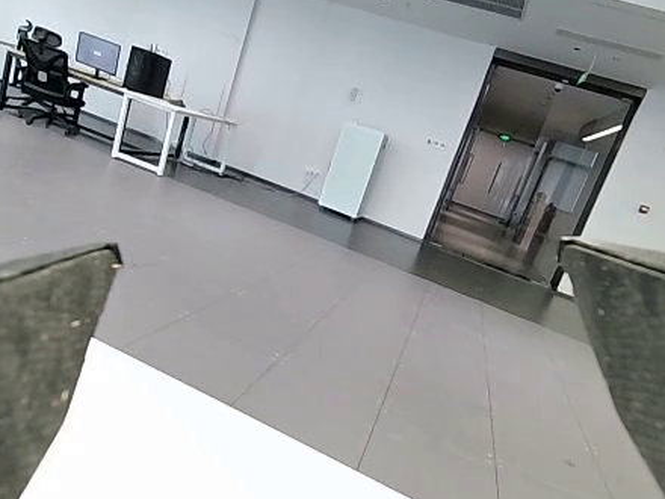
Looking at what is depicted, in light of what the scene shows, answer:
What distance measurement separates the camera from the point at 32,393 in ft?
0.247

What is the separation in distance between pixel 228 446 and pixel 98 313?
392 millimetres

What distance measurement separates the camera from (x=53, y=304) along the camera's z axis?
79mm

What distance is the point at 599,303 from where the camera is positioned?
0.257ft

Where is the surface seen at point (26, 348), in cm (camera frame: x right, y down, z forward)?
(-4.6, 1.5, 7.3)

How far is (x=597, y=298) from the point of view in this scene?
79mm

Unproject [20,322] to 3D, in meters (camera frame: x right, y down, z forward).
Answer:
(-0.046, 0.011, 0.072)

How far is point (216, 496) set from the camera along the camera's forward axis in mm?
386

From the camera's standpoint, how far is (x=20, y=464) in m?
0.073

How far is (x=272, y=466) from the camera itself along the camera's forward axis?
43.4 centimetres

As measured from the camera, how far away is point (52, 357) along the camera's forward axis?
8.0 cm

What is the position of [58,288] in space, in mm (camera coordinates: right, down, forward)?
(-45, 6, 80)

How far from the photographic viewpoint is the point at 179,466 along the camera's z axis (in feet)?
1.327
